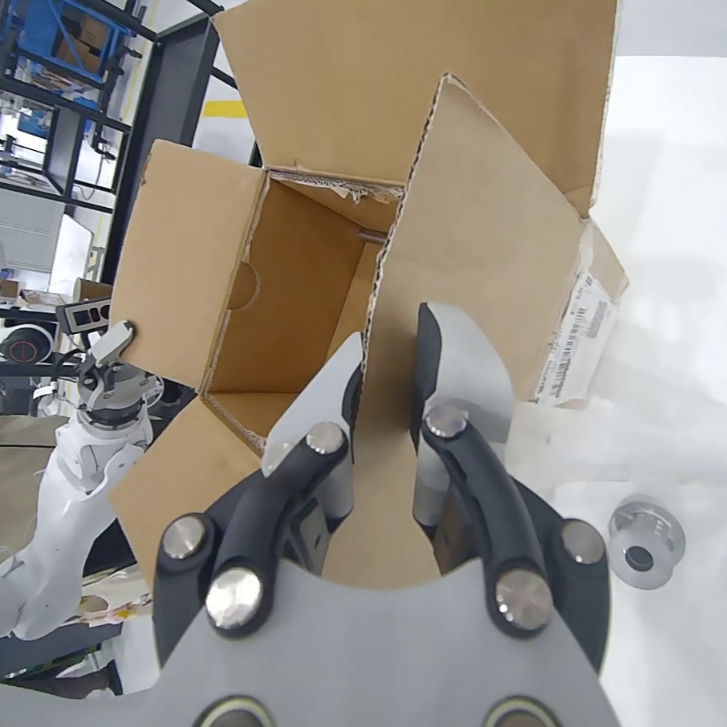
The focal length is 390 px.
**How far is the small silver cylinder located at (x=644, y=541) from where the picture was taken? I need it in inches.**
Approximately 11.6 in

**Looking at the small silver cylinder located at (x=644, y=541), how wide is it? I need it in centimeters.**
Approximately 6.6 cm

